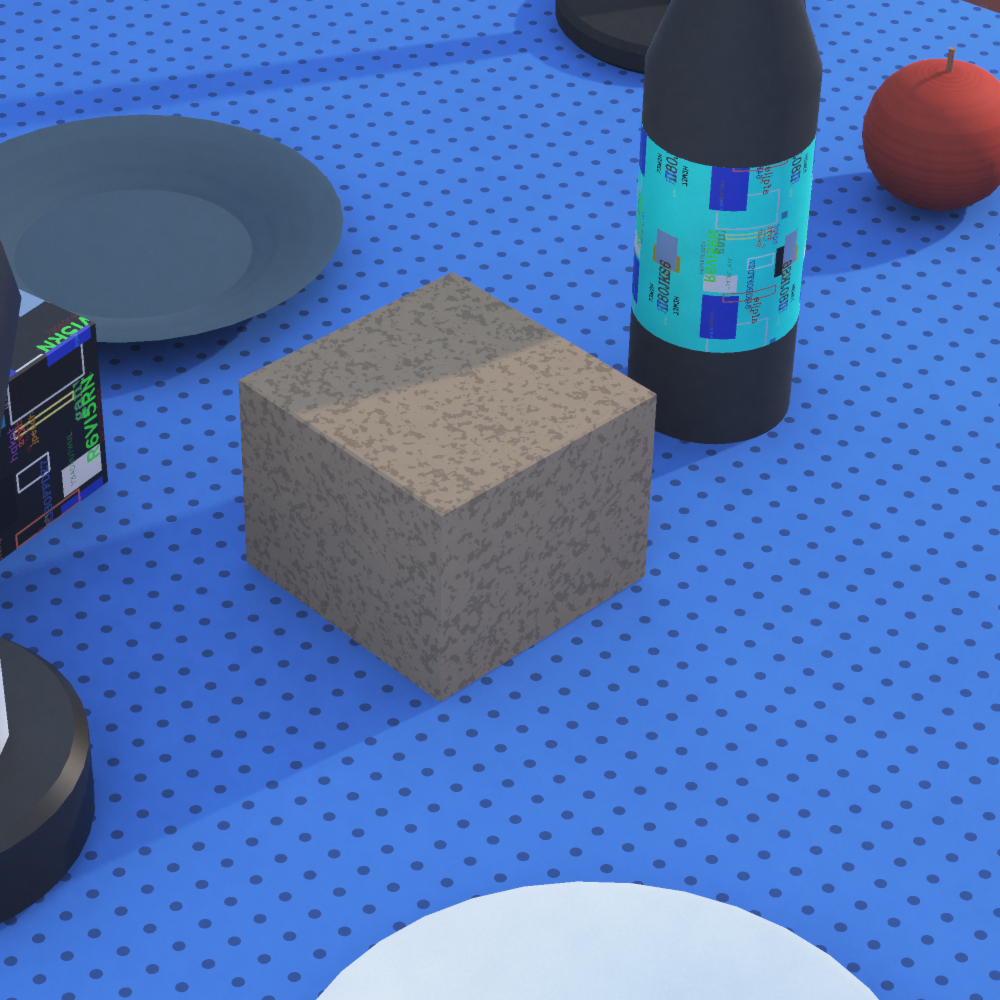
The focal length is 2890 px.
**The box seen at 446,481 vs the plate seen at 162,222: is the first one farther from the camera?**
no

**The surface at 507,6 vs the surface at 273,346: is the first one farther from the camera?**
yes

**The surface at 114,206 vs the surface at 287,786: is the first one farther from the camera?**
yes

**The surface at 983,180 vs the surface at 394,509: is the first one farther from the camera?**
yes

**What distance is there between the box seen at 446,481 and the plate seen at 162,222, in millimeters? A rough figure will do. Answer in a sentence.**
The distance separating the box seen at 446,481 and the plate seen at 162,222 is roughly 294 mm.

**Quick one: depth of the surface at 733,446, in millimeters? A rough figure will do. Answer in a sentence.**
From the lens, the surface at 733,446 is about 1034 mm away.

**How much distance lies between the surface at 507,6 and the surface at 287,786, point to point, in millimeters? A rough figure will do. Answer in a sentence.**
The actual distance between the surface at 507,6 and the surface at 287,786 is close to 511 mm.

